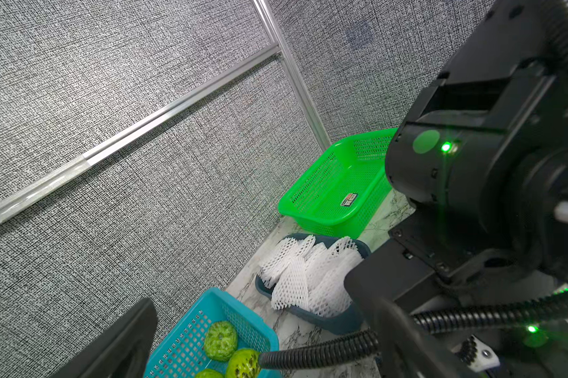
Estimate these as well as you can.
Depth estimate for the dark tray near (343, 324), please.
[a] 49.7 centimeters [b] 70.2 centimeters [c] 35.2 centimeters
c
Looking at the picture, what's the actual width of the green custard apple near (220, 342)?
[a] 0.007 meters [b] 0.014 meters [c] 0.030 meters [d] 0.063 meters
d
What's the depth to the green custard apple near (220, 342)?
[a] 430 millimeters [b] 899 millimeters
a
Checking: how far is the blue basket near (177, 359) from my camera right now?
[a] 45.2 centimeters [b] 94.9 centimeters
a
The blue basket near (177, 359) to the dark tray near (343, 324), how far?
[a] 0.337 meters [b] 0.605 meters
a
